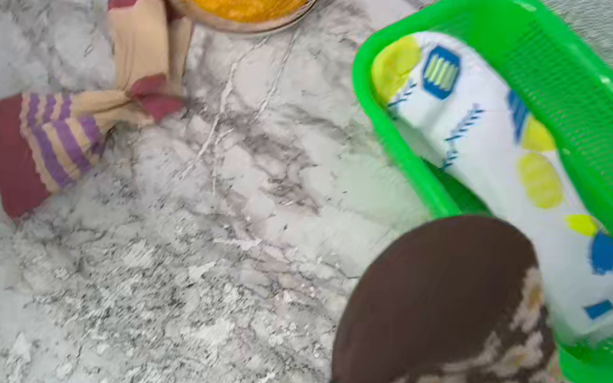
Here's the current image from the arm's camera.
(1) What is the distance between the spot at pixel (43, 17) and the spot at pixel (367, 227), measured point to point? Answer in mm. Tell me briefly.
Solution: Around 478 millimeters, point to point.
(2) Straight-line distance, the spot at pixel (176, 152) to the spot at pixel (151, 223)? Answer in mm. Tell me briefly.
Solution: Best guess: 81 millimeters.
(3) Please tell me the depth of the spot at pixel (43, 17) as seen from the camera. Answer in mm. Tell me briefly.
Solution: About 553 millimeters.
